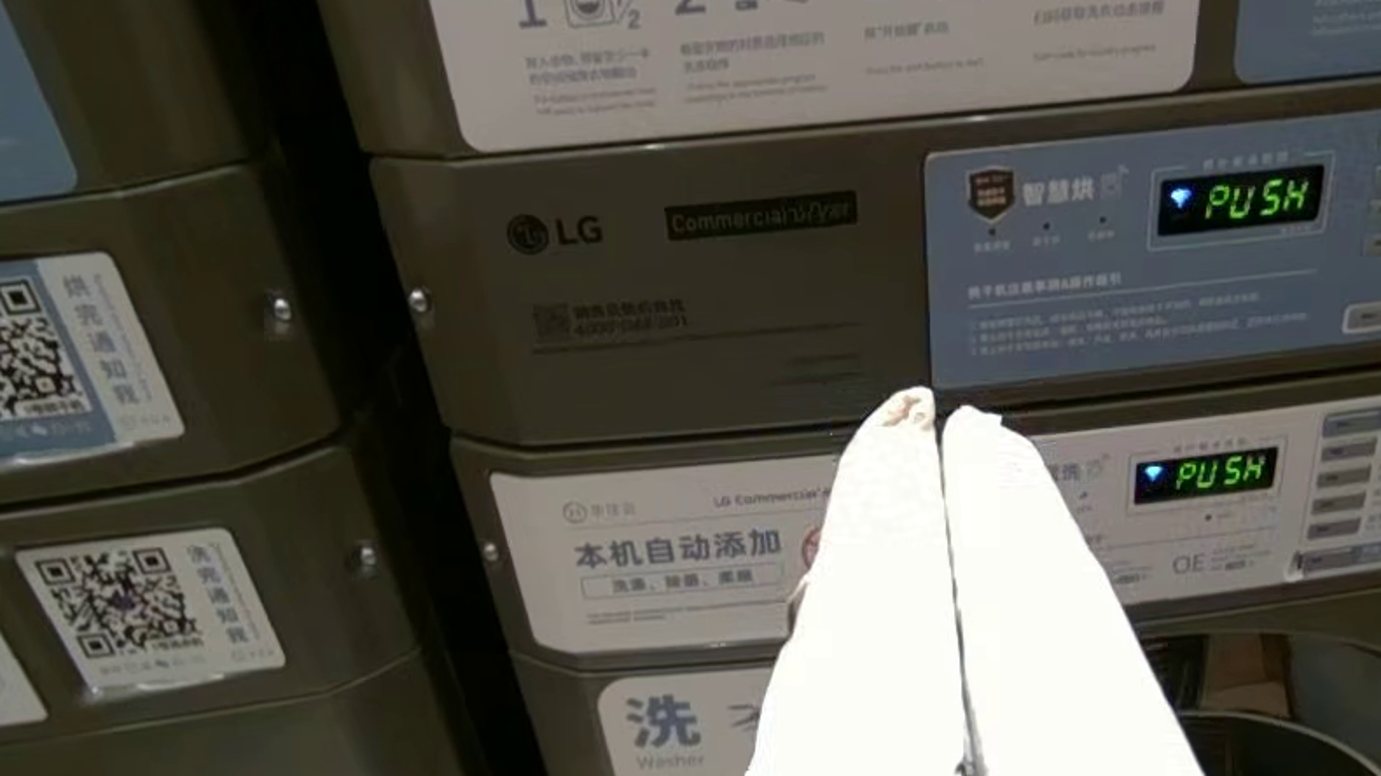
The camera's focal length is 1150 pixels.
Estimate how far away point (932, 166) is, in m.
0.449
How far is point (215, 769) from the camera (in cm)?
60.3
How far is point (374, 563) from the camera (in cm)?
57.1
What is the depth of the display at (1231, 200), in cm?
48.4
